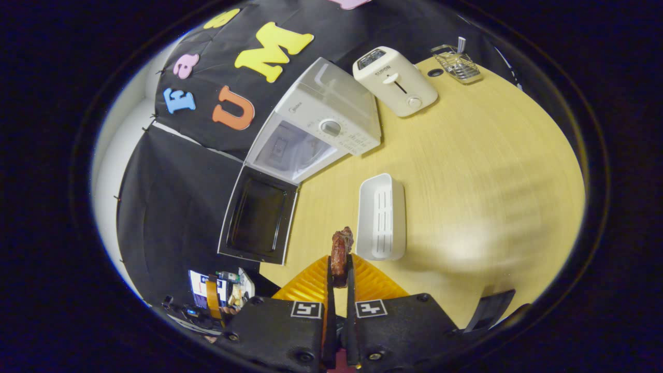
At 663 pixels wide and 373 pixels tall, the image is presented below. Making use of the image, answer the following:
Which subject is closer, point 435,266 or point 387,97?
point 435,266

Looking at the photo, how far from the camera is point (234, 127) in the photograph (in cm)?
87.4

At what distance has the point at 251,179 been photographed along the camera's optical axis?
21.80 inches

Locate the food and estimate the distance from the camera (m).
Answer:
[341,249], 0.124 m

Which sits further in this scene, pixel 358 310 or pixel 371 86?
pixel 371 86

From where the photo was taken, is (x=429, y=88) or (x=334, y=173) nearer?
(x=429, y=88)

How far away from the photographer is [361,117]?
33.6cm

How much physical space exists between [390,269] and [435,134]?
296 mm

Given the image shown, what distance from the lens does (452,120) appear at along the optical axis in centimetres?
23.7

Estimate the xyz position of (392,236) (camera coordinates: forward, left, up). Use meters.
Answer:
(0.225, -0.087, -0.077)

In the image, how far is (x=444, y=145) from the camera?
243 mm

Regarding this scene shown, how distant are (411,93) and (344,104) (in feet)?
0.492

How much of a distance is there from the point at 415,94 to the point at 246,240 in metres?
0.678

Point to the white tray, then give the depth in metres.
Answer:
(382, 217), 0.296 metres

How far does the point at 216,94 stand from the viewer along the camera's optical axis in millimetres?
619

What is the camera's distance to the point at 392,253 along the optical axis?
21.7 centimetres

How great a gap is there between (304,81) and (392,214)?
0.316 m

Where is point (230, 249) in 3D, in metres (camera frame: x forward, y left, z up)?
(0.445, 0.343, -0.227)

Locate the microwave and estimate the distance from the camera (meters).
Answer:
(323, 132), 0.336 meters

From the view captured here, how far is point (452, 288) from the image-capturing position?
5.66 inches
